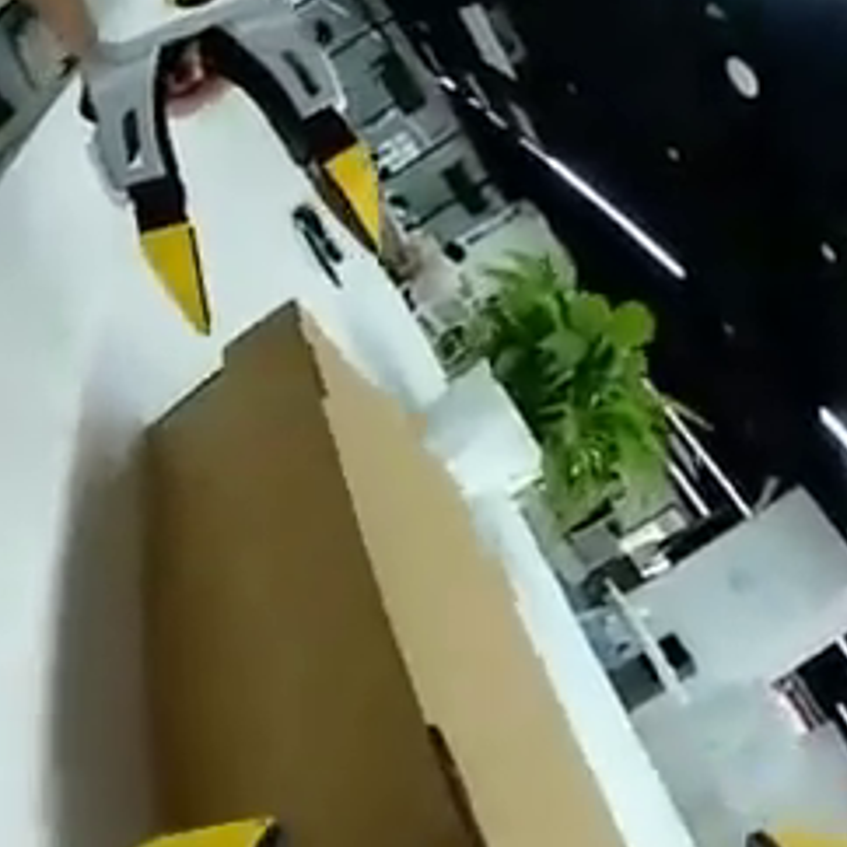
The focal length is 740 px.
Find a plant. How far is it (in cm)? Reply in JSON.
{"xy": [561, 348], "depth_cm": 85.9}
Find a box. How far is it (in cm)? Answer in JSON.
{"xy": [344, 673], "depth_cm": 18.3}
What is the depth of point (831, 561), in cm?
474.4
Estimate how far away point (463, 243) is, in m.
5.067
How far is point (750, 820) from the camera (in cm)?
111.6
